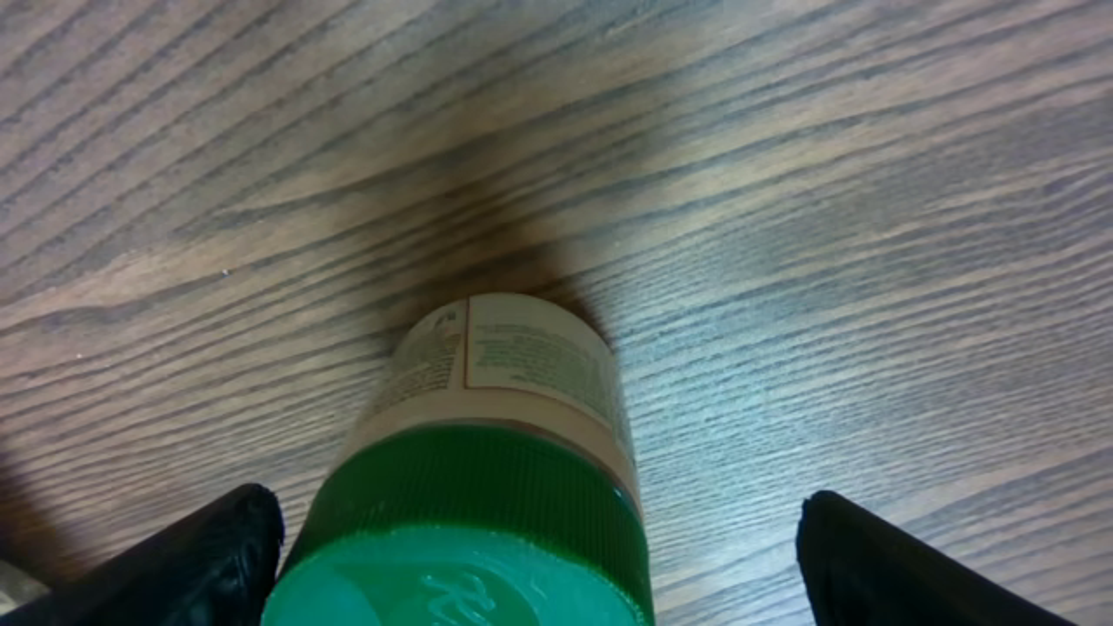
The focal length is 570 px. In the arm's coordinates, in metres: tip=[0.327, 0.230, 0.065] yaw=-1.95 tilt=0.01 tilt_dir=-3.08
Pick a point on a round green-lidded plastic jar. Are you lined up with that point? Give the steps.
Round green-lidded plastic jar: at (473, 527)
Where the gripper would land: (550, 518)
Offset right in the picture: about -0.010 m
Offset up in the picture: about 0.012 m
Picture right, in the arm's axes = (cos(yaw), sin(yaw)) = (cos(-1.95), sin(-1.95)) = (-0.370, -0.929)
Picture up, in the arm's axes = (-sin(yaw), cos(yaw)) = (0.929, -0.370)
Move = offset right * picture right + offset up * picture up = -0.010 * (-0.370, -0.929) + 0.012 * (0.929, -0.370) = (0.015, 0.005) m
New position = tip + move = (0.327, 0.230) + (0.015, 0.005) = (0.342, 0.235) m
Distance to move = sqrt(0.015^2 + 0.005^2) = 0.016 m
Lined up (within 0.02 m)? 0.016 < 0.02, so yes
